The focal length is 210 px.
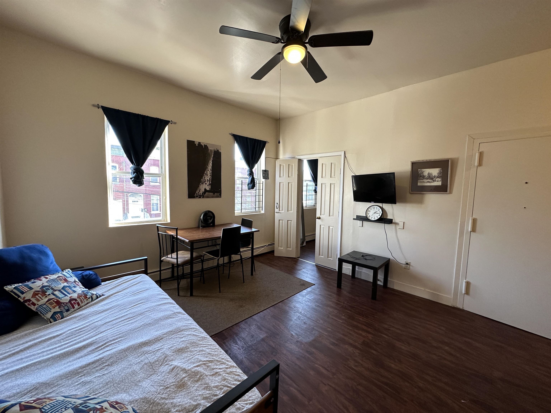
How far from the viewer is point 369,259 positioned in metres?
3.19

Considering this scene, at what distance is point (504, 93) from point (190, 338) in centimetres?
398

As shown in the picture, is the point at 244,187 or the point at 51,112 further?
the point at 244,187

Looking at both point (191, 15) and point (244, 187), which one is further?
point (244, 187)

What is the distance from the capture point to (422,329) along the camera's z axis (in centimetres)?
234

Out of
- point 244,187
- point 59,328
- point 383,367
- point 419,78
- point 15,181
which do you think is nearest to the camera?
point 59,328

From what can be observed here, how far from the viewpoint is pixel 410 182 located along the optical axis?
10.1ft

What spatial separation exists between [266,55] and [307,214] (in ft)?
14.4

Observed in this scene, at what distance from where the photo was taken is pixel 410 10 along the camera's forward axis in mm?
1794

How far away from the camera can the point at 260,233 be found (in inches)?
189

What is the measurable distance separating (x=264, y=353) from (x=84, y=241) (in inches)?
104

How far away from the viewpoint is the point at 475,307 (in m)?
2.64

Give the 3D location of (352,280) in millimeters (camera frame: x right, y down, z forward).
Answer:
(1303, 1263, 3523)

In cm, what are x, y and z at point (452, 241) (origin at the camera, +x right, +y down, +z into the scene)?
(237, 47, 279)

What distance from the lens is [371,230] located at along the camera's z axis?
3514 mm

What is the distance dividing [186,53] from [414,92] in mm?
3114

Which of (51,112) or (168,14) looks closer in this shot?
(168,14)

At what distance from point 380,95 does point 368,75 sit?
0.67m

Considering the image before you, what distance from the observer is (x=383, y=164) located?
3357 mm

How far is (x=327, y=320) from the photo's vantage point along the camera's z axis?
2439mm

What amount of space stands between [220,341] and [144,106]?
10.8 ft

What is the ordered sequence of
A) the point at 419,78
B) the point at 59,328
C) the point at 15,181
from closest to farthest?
1. the point at 59,328
2. the point at 15,181
3. the point at 419,78

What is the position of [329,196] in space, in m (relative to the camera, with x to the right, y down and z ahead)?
(1.05, -0.19, 4.04)
